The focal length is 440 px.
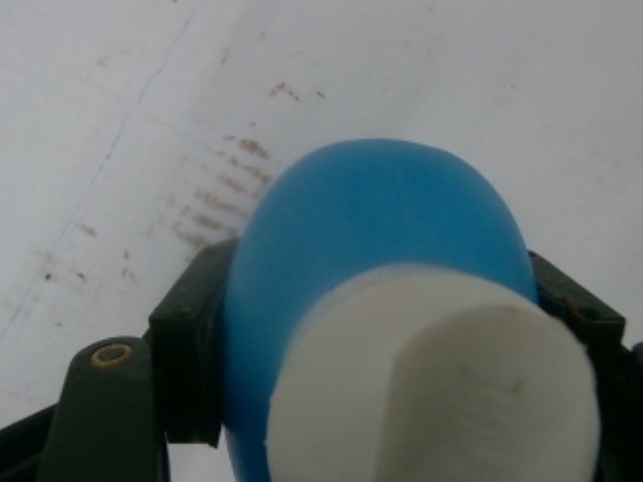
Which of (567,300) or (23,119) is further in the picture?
(23,119)

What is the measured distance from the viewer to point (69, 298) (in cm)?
22.6

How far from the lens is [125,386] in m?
0.061

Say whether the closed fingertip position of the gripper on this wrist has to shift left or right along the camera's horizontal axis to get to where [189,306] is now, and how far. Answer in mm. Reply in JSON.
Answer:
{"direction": "left", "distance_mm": 31}

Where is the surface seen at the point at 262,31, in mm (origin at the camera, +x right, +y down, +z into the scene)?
(-30, -107, 221)

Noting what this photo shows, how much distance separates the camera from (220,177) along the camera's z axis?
0.224 m

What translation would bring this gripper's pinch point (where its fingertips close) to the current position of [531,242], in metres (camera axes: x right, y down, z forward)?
(0.103, -0.007, 0.119)

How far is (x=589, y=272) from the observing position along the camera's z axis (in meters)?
0.234

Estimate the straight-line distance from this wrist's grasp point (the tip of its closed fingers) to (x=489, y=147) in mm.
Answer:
150

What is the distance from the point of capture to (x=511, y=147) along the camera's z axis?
0.229 meters

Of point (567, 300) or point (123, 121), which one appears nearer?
point (567, 300)

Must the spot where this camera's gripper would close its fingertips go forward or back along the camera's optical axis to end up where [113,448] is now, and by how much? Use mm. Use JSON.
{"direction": "back", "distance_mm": 63}

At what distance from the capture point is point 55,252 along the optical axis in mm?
224

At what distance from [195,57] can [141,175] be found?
0.217ft

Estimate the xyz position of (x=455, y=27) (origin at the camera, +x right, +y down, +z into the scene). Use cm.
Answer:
(6.9, -11.0, 22.4)

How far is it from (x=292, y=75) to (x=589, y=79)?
0.156 meters

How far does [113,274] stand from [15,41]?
0.127 m

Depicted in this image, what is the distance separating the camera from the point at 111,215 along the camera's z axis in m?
0.224

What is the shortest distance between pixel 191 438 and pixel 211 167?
0.171 m

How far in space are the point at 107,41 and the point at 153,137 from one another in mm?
53

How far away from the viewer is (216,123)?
0.223m

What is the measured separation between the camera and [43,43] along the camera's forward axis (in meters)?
0.217

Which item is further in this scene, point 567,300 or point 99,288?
point 99,288

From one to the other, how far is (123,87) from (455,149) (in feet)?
0.568

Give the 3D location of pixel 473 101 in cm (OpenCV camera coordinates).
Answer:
(7.9, -7.3, 22.7)
